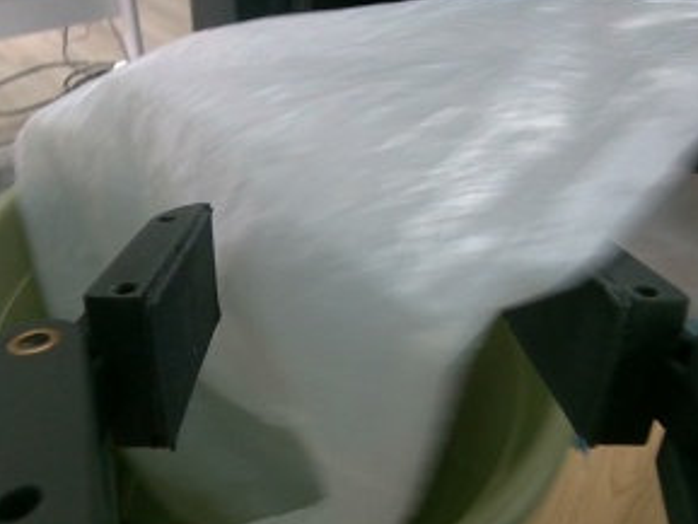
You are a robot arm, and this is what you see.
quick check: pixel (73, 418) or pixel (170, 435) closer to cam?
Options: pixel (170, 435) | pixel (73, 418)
pixel (73, 418)

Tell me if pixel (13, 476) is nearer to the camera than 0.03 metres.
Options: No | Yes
No

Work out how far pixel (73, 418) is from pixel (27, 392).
0.008 metres

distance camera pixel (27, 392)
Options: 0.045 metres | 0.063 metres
0.063 metres

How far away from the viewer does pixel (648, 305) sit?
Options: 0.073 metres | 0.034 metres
0.073 metres

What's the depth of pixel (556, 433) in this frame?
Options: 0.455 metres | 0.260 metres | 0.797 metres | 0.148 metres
0.148 metres

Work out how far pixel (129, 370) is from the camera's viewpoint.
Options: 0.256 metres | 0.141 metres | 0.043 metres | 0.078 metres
0.078 metres

